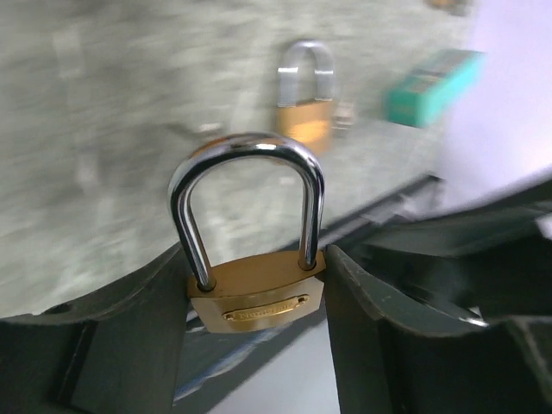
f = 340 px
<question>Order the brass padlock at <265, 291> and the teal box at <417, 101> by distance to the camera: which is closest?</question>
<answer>brass padlock</answer>
